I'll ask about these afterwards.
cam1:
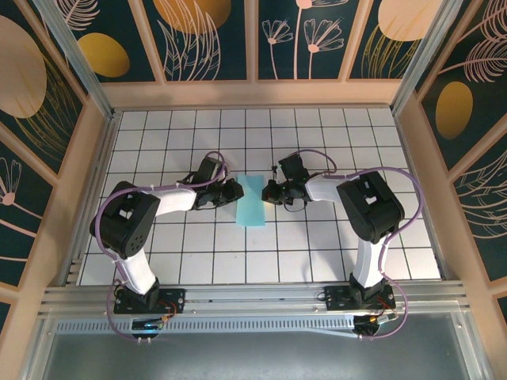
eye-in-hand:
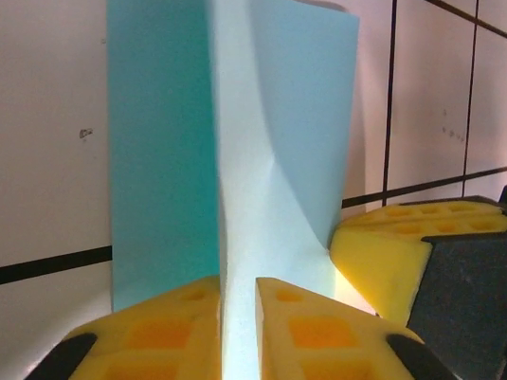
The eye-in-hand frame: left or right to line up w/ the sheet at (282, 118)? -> right
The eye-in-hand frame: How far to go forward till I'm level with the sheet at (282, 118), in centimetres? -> 5.7 centimetres
